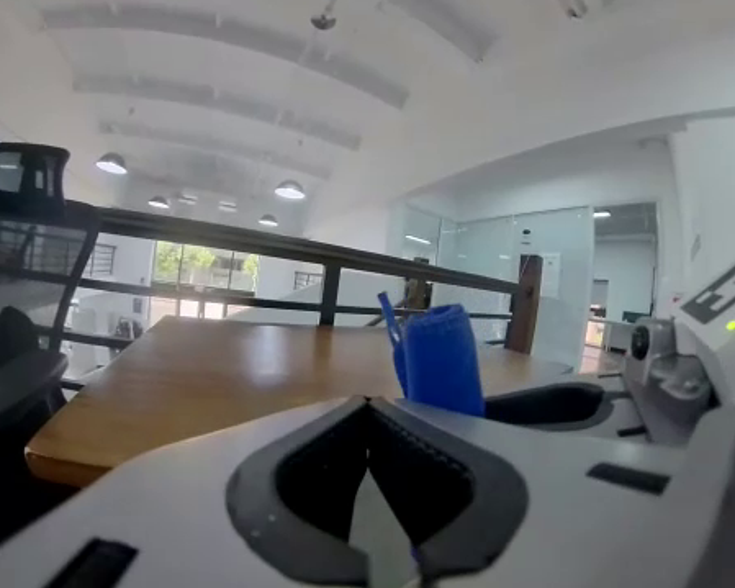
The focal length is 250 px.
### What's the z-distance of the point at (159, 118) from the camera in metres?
About 3.05 metres.

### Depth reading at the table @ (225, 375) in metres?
About 0.33 metres.

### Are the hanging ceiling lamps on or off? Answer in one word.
On

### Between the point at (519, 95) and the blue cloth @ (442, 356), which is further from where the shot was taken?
The point at (519, 95).

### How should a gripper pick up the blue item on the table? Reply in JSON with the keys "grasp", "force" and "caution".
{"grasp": "close the jaws around the sides of its main body", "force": "gentle but firm", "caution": "keep the thin loose strip at its side from snagging"}

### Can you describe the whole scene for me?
The view is from a gripper at a table beside a dark railing, inside a bright white building with a curved ceiling and hanging lamps. A blue object is just beyond the jaws, and a dark mesh-backed chair is at the left. Glass partitions and a doorway are on the right, and windows show greenery in the background.

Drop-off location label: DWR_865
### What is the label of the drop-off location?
The drop-off location label is DWR_865.

